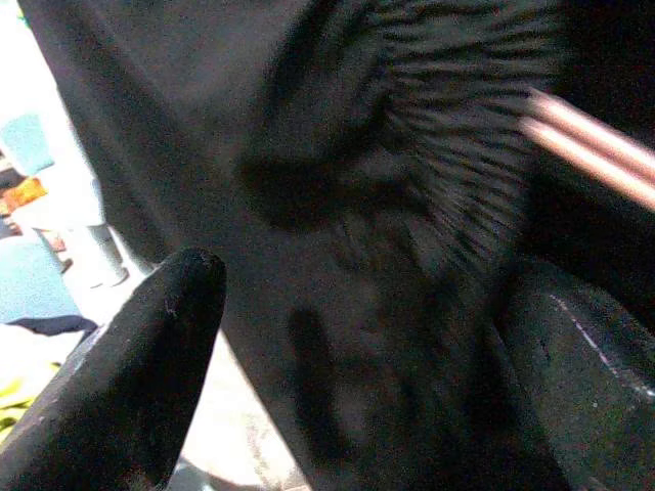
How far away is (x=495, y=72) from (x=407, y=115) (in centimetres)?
1.9

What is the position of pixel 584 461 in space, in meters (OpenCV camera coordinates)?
(0.041, 0.035, 0.067)

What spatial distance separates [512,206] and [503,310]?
0.91 inches

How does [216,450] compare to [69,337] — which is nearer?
[69,337]

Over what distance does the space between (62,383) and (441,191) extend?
0.238ft

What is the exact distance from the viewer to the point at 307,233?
0.446 feet

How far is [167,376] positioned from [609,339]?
0.071 meters

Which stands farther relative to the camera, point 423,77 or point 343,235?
point 343,235

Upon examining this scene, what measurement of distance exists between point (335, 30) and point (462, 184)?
40mm

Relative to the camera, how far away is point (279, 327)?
166mm

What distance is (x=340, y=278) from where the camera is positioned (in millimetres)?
133

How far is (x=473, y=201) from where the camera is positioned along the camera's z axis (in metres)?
0.080

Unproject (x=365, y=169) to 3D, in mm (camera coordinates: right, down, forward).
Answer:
(9, -18, 100)

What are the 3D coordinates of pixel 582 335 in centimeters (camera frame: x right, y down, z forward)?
(4.2, 1.5, 6.7)

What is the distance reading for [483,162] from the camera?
77 mm

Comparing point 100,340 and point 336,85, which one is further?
point 336,85

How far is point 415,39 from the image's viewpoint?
0.079m

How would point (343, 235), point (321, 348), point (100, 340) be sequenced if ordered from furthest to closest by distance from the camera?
point (321, 348) > point (343, 235) > point (100, 340)

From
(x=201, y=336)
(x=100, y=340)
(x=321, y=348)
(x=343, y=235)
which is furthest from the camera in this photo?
(x=321, y=348)

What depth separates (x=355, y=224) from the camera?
0.377ft

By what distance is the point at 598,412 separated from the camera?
0.064 m

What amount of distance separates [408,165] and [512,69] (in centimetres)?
2.7

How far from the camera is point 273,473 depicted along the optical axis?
0.899m
